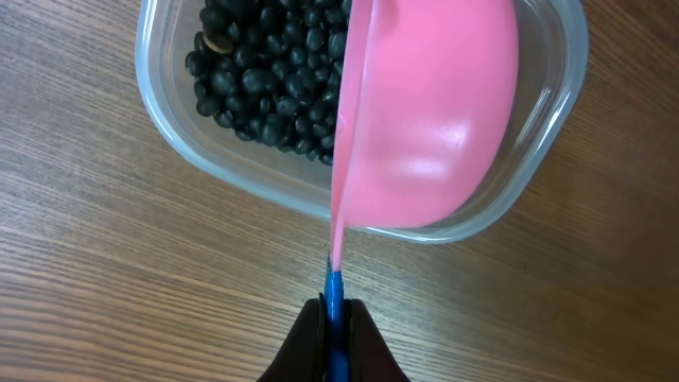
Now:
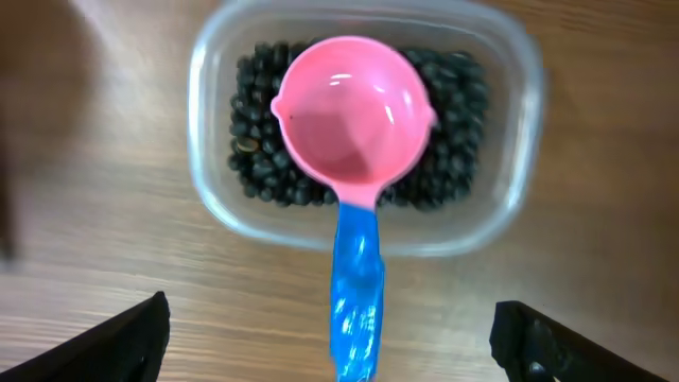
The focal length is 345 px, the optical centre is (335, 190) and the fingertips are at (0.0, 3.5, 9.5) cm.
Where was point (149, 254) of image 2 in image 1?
[35, 150]
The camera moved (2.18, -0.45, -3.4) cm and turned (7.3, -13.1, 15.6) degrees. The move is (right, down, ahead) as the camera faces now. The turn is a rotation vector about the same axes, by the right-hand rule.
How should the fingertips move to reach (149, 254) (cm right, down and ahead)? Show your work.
Same point in image 1: (35, 150)
Lens distortion: small
Without the rotation = (35, 150) rotated by (-7.3, 13.1, -15.6) degrees = (156, 257)
Disparity in x = 156 - 149 = 7 px, too small to triangulate
Estimated depth: about 25.2 cm
Right of the camera: about -13.8 cm
Down from the camera: about 4.7 cm
Offset = (right, down, depth) - fingertips = (-13.8, 4.7, 25.2) - (0.0, 3.5, 9.5) = (-13.8, 1.2, 15.7) cm
Is that point where the fingertips would close? no
